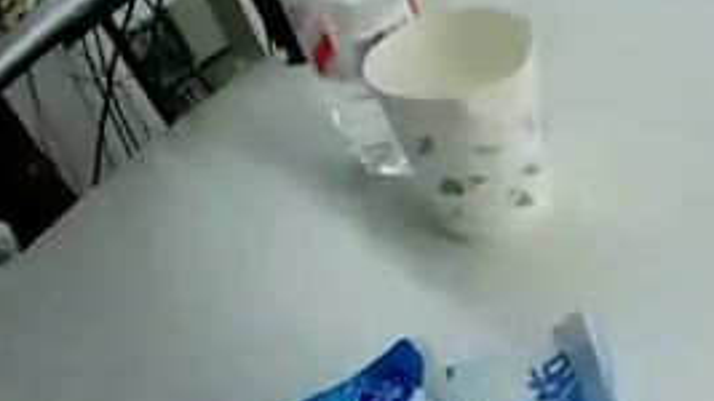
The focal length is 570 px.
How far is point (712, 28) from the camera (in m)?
0.313
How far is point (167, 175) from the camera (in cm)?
37.6
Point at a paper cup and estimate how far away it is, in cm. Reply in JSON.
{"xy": [477, 159], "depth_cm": 19.9}
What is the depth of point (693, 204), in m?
0.221
